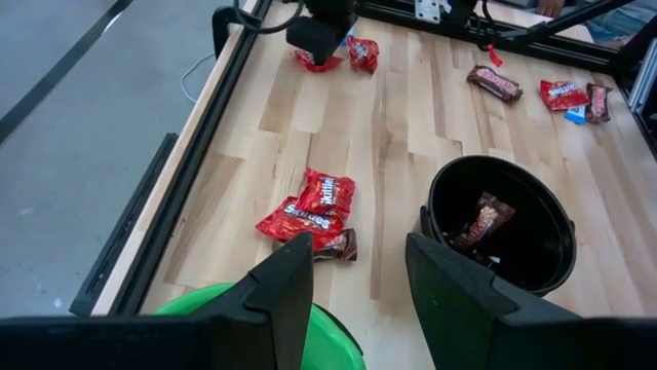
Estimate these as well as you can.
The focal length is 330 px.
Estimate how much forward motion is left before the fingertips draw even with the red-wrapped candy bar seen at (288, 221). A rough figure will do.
25 centimeters

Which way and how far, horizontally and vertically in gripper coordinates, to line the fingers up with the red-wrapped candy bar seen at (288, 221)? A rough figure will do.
Left 6 centimeters and down 11 centimeters

